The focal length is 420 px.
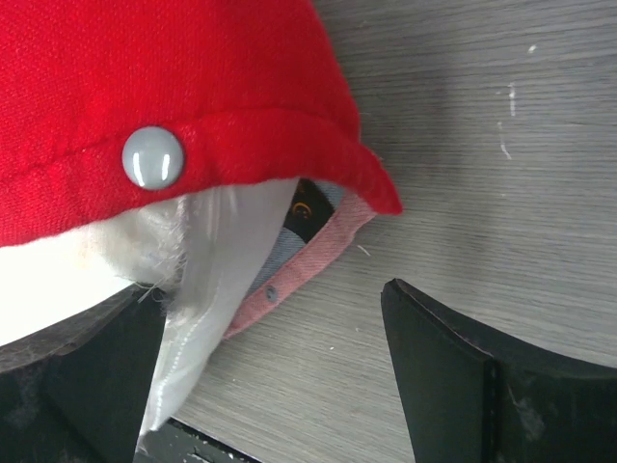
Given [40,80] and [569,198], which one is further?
[569,198]

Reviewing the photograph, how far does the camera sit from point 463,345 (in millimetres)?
87

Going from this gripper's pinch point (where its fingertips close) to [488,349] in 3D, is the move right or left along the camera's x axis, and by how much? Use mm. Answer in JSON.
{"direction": "right", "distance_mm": 48}

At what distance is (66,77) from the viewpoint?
11.4cm

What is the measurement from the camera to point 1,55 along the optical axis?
115 millimetres

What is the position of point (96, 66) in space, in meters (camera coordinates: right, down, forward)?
(-0.060, -0.047, 0.114)

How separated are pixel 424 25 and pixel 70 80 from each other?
0.632 ft

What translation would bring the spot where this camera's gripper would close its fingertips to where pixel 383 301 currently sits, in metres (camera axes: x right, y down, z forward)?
(0.039, 0.005, 0.001)

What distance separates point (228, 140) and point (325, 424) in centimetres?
23.3

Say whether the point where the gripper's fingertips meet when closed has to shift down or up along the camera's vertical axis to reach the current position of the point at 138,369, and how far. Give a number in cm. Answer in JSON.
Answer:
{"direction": "down", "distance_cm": 2.0}

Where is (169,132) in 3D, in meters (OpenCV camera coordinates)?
(-0.039, -0.027, 0.113)

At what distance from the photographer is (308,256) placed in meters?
0.27

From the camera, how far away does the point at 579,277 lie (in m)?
0.21

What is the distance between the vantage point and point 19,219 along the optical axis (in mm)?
114

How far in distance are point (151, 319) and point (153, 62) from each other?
77mm

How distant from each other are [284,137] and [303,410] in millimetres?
227

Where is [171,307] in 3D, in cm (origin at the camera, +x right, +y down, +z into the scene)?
(-5.0, 2.8, 14.9)

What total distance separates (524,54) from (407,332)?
0.17 metres

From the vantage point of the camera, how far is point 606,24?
0.20 metres

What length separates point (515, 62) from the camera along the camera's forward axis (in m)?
0.22

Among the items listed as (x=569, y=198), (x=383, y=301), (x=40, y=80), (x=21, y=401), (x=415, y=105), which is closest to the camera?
(x=21, y=401)

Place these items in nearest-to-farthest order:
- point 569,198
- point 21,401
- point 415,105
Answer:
1. point 21,401
2. point 569,198
3. point 415,105

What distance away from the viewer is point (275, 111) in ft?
0.42

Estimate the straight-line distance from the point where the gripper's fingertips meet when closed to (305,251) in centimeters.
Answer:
11.9

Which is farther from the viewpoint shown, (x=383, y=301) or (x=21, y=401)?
(x=383, y=301)

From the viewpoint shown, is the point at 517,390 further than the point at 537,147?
No

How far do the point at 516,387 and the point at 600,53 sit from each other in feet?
0.65
